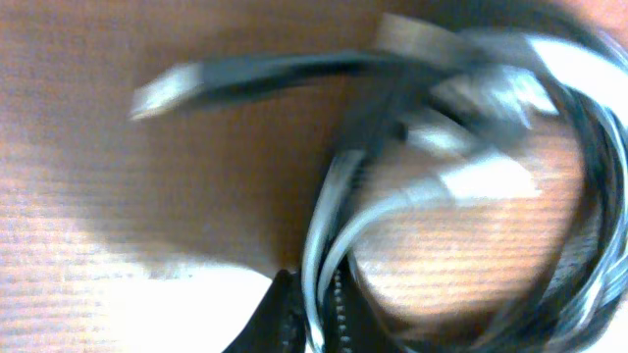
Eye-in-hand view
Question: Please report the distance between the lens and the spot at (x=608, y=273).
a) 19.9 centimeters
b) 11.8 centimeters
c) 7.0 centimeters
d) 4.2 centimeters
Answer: b

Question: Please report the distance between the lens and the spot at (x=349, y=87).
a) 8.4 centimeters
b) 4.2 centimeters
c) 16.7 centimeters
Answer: a

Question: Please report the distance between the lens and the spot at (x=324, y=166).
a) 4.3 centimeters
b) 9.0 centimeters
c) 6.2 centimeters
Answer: b

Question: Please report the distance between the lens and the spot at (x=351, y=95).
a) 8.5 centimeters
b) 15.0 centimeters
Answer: a

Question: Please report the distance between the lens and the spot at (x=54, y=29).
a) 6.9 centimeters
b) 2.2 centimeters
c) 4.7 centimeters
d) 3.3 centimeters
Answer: a

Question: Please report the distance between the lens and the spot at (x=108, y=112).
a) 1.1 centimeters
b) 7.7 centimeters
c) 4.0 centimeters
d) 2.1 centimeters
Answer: b

